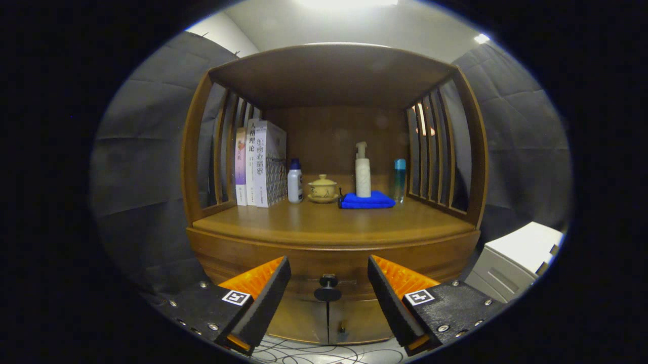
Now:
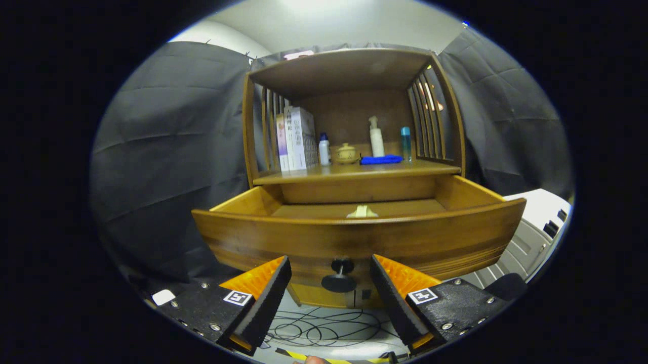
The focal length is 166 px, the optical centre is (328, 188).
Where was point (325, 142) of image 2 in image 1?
[296, 172]
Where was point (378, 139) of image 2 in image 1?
[365, 173]
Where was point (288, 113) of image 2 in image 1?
[252, 128]
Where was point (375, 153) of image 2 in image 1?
[360, 192]
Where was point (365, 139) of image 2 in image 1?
[349, 170]
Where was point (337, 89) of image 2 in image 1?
[322, 102]
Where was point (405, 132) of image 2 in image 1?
[400, 166]
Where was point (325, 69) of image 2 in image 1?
[310, 70]
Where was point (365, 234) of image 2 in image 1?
moved
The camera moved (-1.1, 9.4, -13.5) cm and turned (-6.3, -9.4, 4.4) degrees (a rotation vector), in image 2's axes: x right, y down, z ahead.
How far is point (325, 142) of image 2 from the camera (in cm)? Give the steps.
In image 1: (296, 172)
Lens distortion: too large to triangulate
Depth ≈ 57.4 cm
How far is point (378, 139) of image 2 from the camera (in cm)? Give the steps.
In image 1: (365, 173)
Lens distortion: too large to triangulate
Depth ≈ 56.6 cm
